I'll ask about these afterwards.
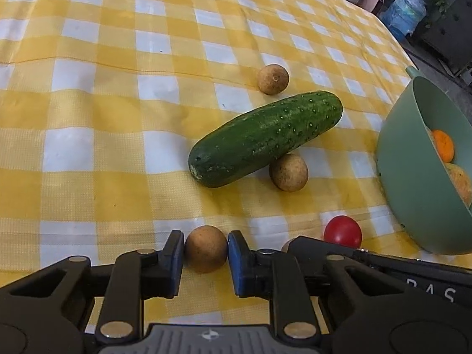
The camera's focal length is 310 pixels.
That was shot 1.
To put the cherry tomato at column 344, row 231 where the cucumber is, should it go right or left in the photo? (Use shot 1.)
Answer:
Left
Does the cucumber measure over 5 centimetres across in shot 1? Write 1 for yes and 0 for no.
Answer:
0
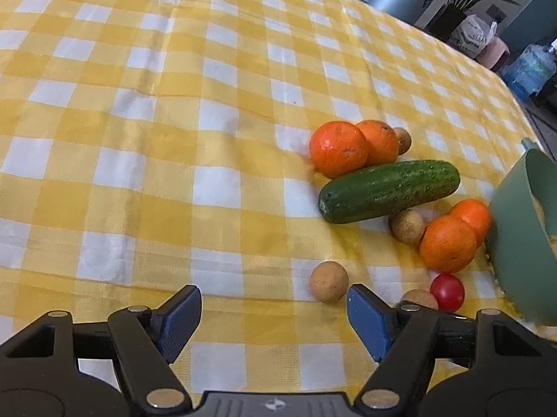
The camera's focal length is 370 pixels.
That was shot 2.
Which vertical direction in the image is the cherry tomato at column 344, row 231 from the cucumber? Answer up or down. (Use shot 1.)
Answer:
Down
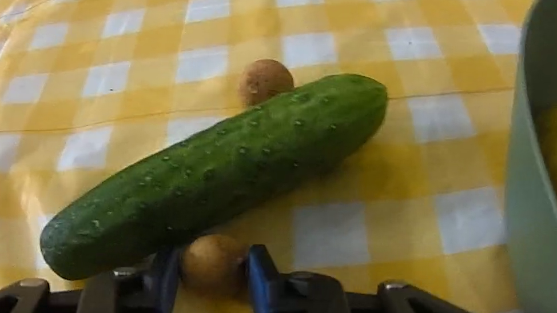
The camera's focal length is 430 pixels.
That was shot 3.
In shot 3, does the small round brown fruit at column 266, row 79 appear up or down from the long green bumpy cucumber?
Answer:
Up
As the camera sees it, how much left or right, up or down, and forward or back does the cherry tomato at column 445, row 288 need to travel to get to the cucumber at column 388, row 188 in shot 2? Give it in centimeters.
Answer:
Left: 4.7 centimetres; up: 7.3 centimetres; forward: 0.2 centimetres
